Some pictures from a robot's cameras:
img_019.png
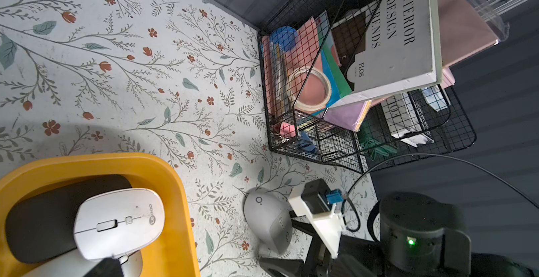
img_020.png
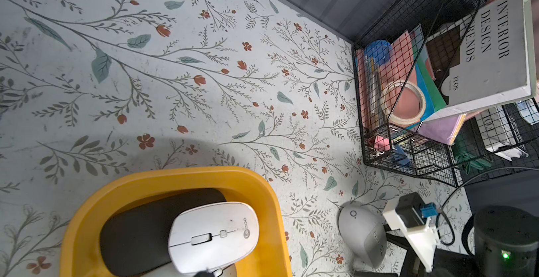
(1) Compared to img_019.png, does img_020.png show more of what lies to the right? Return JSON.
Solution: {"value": "no"}
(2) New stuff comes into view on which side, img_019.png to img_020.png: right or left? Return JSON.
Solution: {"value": "left"}
